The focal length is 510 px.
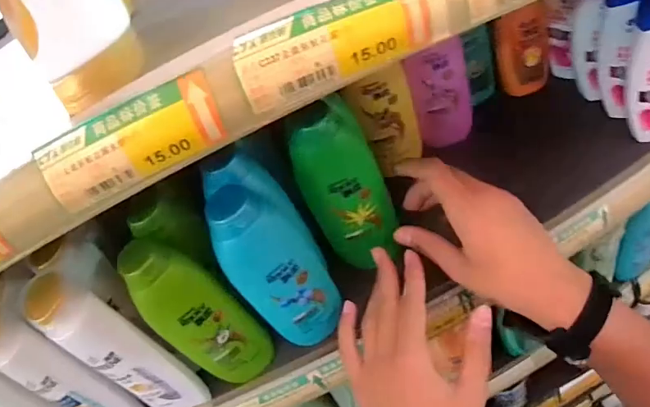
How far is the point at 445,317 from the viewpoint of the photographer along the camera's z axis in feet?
1.34

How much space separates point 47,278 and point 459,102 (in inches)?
15.17

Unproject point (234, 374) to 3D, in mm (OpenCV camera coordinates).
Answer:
(-77, 139, 392)

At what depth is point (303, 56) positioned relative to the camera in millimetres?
206

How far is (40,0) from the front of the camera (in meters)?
0.17

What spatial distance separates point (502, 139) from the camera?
560mm

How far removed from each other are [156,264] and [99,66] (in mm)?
134

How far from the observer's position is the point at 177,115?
207mm

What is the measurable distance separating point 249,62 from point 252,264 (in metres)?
0.16

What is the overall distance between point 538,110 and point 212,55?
1.457ft

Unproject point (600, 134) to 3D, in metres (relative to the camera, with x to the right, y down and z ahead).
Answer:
(0.318, -0.076, 0.520)

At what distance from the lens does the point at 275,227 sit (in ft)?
1.08

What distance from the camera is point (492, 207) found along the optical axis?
1.101 ft

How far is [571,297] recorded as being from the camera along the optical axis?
1.049 ft

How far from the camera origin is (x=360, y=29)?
0.673 feet

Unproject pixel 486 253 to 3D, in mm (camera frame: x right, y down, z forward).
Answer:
(110, 36, 334)
